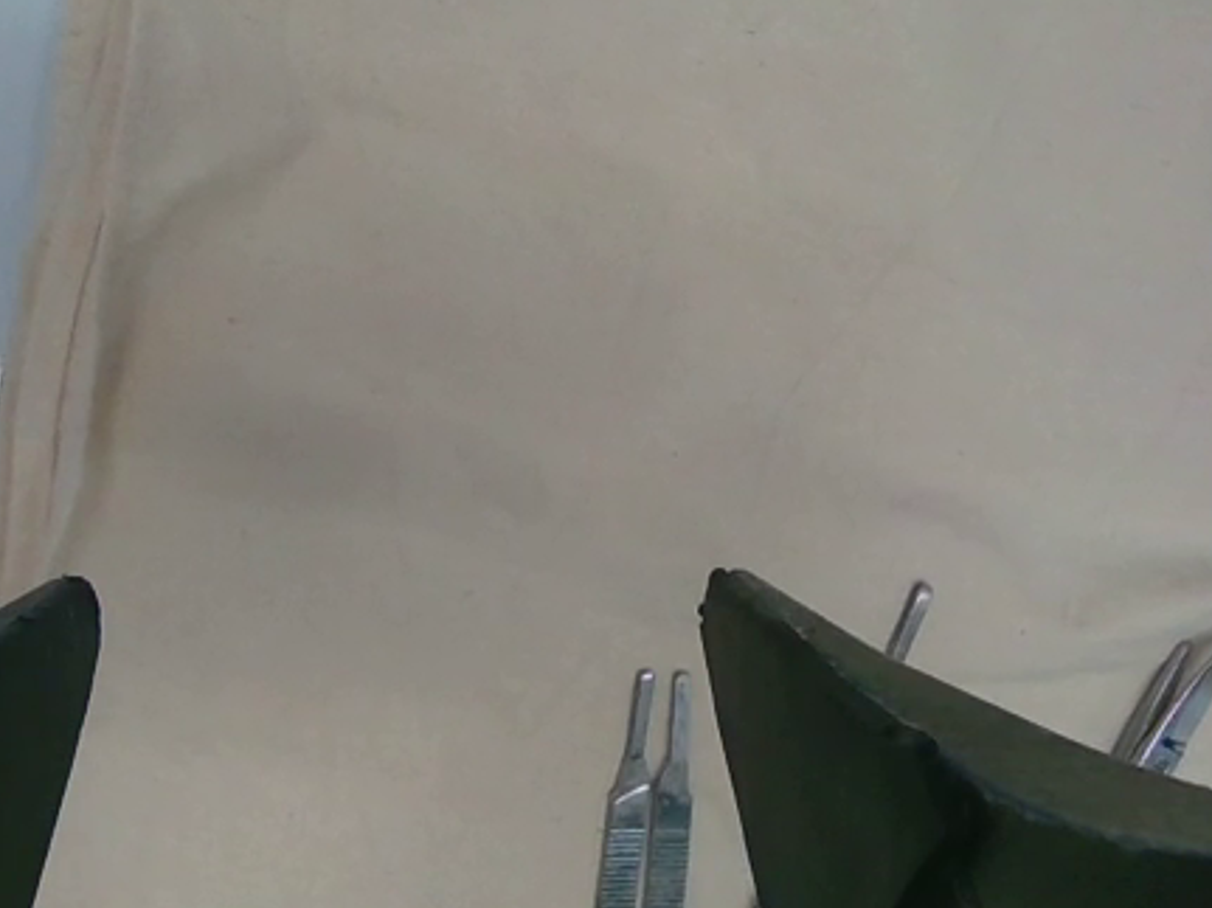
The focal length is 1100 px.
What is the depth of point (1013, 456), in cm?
25.8
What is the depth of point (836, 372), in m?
0.247
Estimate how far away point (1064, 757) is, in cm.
8.5
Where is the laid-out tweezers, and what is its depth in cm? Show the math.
Position in the image: (648, 808)
Edges: (601, 870), (685, 877)
Apparent size = sqrt((685 - 601)^2 + (877 - 870)^2) = 84 px
Physical size ≈ 2.2 cm
Distance from the camera = focal length * physical size / apparent size = 1100 * 2.2 / 84 = 28.8 cm
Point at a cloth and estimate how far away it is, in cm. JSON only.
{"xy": [628, 161], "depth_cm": 23.0}
